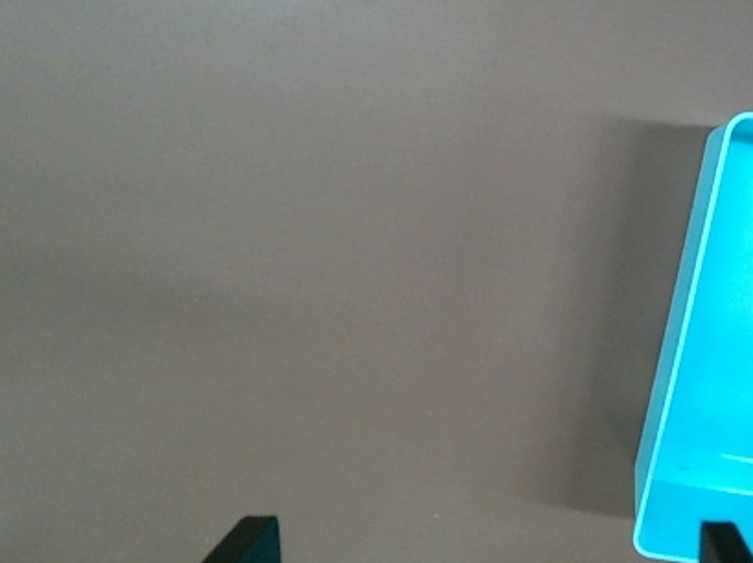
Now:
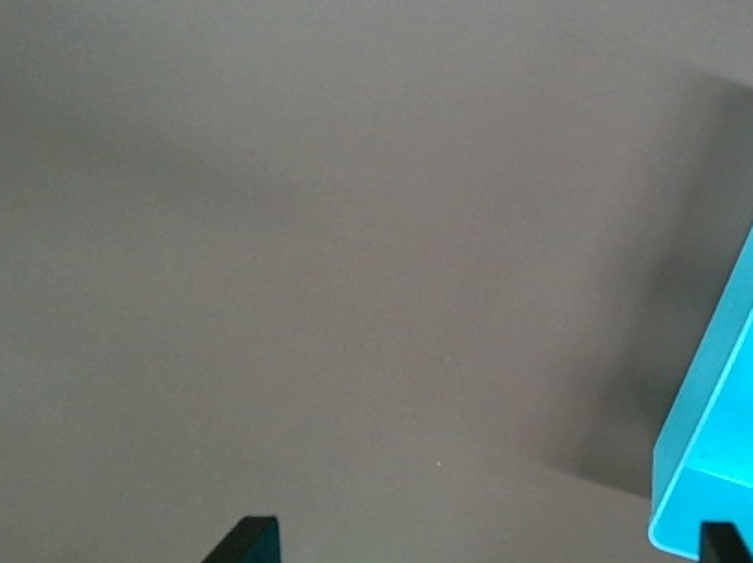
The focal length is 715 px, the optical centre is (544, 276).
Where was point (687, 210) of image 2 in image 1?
[624, 240]
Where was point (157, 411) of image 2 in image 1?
[166, 505]
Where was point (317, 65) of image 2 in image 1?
[277, 163]
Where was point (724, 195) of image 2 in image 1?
[654, 222]
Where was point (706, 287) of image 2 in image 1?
[654, 308]
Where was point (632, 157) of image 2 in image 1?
[566, 200]
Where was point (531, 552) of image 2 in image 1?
out of view
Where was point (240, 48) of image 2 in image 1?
[207, 159]
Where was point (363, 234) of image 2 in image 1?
[337, 307]
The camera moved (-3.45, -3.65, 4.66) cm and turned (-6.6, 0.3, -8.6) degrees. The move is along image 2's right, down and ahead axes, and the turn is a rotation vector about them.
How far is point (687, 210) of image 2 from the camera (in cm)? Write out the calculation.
Same point in image 1: (624, 240)
Lens distortion: small
Corrected for the turn = (624, 240) rotated by (6.6, -0.3, 8.6) degrees = (632, 169)
Shift in x = 632 - 687 = -55 px
Pixels from centre = 632 - 544 = 88 px
Depth = (focal length * move right - pixels from centre * move ahead) / shift = (715 * (-3.45) - 88 * 4.66) / (-55) = (-2466.75 - 410.08) / (-55) = -2876.83 / (-55) = 52.3 cm
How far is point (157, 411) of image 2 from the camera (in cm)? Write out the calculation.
Same point in image 1: (166, 505)
Lens distortion: small
Corrected for the turn = (166, 505) rotated by (6.6, -0.3, 8.6) degrees = (147, 361)
Shift in y = 361 - 411 = -50 px
Pixels from centre = 361 - 276 = 85 px
Depth = (focal length * move down - pixels from centre * move ahead) / shift = (715 * (-3.65) - 85 * 4.66) / (-50) = (-2609.75 - 396.1) / (-50) = -3005.85 / (-50) = 60.1 cm
